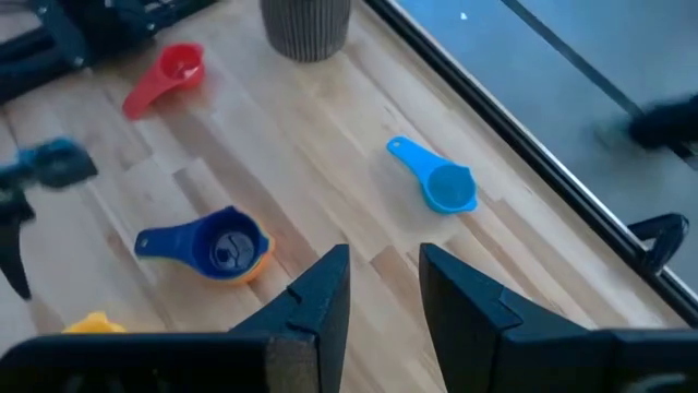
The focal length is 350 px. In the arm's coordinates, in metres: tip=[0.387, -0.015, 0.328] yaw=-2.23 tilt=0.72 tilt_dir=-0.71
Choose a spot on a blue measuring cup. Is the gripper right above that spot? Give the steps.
Blue measuring cup: at (219, 243)
Where the gripper would land: (352, 313)
Offset right in the picture ~ -0.158 m
Offset up in the picture ~ 0.075 m
Picture right, in the arm's axes = (cos(yaw), sin(yaw)) = (cos(-2.23), sin(-2.23)) = (-0.612, -0.790)
Picture up, in the arm's axes = (-sin(yaw), cos(yaw)) = (0.790, -0.612)
Move = offset right * picture right + offset up * picture up = -0.158 * (-0.612, -0.790) + 0.075 * (0.790, -0.612) = (0.156, 0.079) m
New position = tip + move = (0.387, -0.015) + (0.156, 0.079) = (0.543, 0.064) m
Distance to move = sqrt(0.156**2 + 0.079**2) = 0.175 m
Lined up (within 0.02 m)? 0.175 >= 0.02, so no
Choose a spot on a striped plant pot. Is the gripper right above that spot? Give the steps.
Striped plant pot: at (307, 23)
Where the gripper would land: (352, 313)
Offset right in the picture ~ -0.065 m
Offset up in the picture ~ 0.360 m
Picture right, in the arm's axes = (cos(yaw), sin(yaw)) = (cos(-2.23), sin(-2.23)) = (-0.612, -0.790)
Picture up, in the arm's axes = (-sin(yaw), cos(yaw)) = (0.790, -0.612)
Move = offset right * picture right + offset up * picture up = -0.065 * (-0.612, -0.790) + 0.360 * (0.790, -0.612) = (0.324, -0.169) m
New position = tip + move = (0.387, -0.015) + (0.324, -0.169) = (0.711, -0.184) m
Distance to move = sqrt(0.324**2 + (-0.169)**2) = 0.365 m
Lined up (within 0.02 m)? 0.365 >= 0.02, so no
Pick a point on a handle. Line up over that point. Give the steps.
Handle: at (422, 162)
Where the gripper would land: (352, 313)
Offset right in the picture ~ 0.089 m
Offset up in the picture ~ 0.188 m
Picture right, in the arm's axes = (cos(yaw), sin(yaw)) = (cos(-2.23), sin(-2.23)) = (-0.612, -0.790)
Picture up, in the arm's axes = (-sin(yaw), cos(yaw)) = (0.790, -0.612)
Move = offset right * picture right + offset up * picture up = 0.089 * (-0.612, -0.790) + 0.188 * (0.790, -0.612) = (0.094, -0.185) m
New position = tip + move = (0.387, -0.015) + (0.094, -0.185) = (0.481, -0.200) m
Distance to move = sqrt(0.094**2 + (-0.185)**2) = 0.208 m
Lined up before moving (within 0.02 m)? 0.208 >= 0.02, so no
